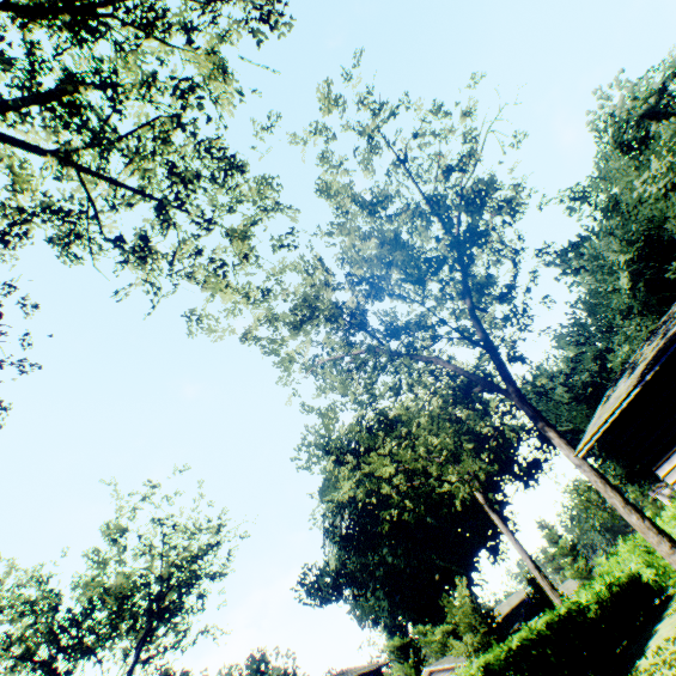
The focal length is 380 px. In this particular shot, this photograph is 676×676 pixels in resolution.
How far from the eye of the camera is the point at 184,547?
4004 cm

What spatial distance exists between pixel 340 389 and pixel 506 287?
1249 cm

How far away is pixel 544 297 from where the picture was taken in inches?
757

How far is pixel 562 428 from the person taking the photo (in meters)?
48.0

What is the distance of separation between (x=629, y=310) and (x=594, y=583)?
18.0 m

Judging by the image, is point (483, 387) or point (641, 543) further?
point (641, 543)

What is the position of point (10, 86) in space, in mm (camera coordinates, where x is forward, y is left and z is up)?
(6472, 5421, 4166)

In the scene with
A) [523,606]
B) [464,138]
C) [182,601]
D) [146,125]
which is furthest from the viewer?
[523,606]

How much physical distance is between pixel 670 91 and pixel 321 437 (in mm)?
45176

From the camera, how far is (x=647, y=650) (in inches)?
496

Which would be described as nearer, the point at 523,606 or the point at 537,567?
the point at 537,567

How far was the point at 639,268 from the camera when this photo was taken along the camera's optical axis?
85.4 feet

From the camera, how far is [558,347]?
52414 millimetres

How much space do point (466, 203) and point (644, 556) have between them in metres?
22.3

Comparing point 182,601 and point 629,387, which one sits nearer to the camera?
point 629,387

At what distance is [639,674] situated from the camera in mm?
10523

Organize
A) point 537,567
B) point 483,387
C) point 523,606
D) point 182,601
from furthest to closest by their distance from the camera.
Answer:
point 523,606
point 182,601
point 537,567
point 483,387

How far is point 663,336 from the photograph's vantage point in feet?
35.0

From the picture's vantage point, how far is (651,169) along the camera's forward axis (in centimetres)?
2702

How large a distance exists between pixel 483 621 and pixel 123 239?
20.7 m

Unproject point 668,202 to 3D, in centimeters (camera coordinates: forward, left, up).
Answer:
(2546, -2248, 920)

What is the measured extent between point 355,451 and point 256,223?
1363 inches

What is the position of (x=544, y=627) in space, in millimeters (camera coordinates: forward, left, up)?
(13134, -7201, -10045)
